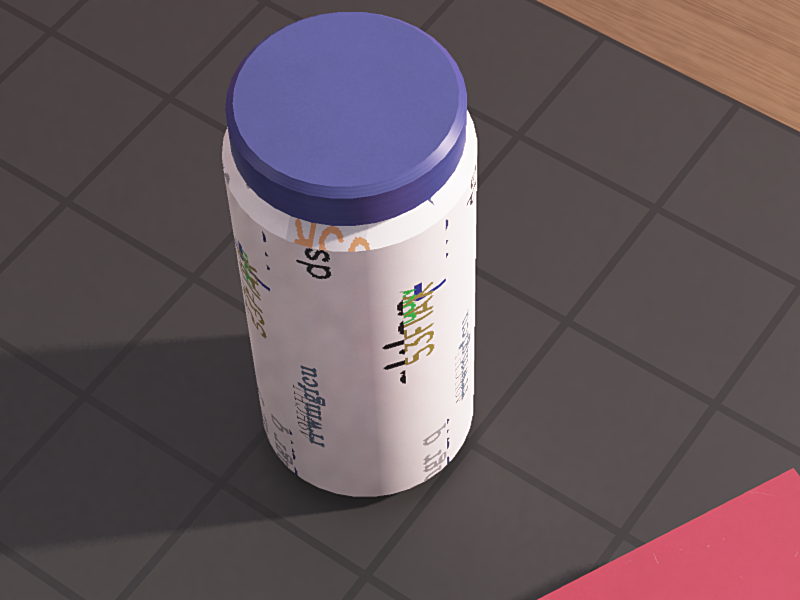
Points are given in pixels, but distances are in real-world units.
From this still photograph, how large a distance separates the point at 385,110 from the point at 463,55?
0.21m

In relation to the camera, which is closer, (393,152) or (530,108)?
(393,152)

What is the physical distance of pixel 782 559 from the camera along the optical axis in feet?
1.73

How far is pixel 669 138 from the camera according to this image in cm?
66.3

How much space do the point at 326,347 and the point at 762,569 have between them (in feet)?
0.43

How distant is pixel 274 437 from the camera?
58.3cm

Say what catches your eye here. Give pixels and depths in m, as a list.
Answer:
- jar (356, 247): 0.480 m

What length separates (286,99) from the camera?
48.1 centimetres

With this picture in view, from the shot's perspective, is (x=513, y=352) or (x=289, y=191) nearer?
(x=289, y=191)

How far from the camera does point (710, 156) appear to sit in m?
0.66

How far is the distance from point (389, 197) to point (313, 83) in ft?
0.12

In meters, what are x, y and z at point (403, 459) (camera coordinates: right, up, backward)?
(0.001, -0.046, -0.568)

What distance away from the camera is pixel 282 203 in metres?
0.47

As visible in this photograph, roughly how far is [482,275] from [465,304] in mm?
102

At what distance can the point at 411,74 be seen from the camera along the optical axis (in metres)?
0.48

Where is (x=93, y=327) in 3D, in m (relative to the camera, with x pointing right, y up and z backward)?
(-0.097, -0.009, -0.626)

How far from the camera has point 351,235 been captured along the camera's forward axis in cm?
47.9
